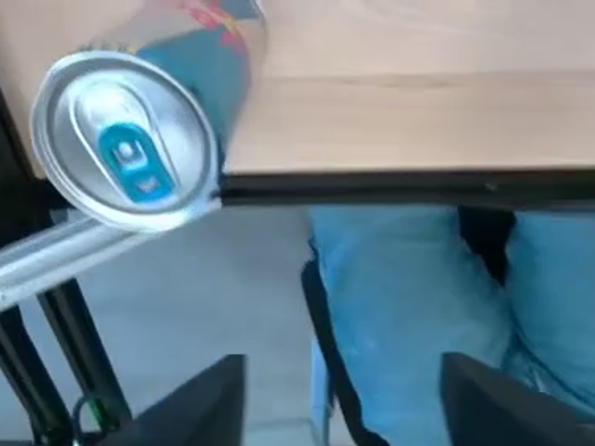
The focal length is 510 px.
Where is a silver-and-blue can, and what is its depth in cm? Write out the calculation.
Location: (141, 97)
Opposite edges: (49, 70), (231, 128)
Size in the image = √((231 - 49)² + (128 - 70)²) = 191 px
True size ≈ 4.6 cm
Distance from the camera = focal length × true size / size in the image = 510 × 4.6 / 191 = 12.3 cm
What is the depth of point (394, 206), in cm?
30.6
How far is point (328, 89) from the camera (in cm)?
26.2
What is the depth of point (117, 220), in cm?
14.6
